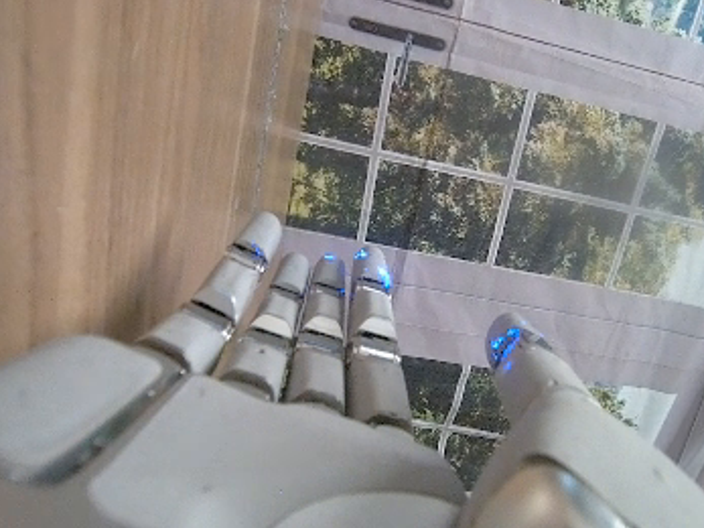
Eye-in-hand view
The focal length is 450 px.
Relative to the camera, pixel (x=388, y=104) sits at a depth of 61.4 centimetres.
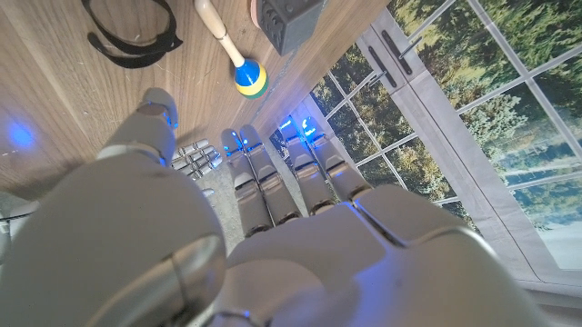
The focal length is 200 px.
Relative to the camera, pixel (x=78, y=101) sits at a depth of 22.6 centimetres.
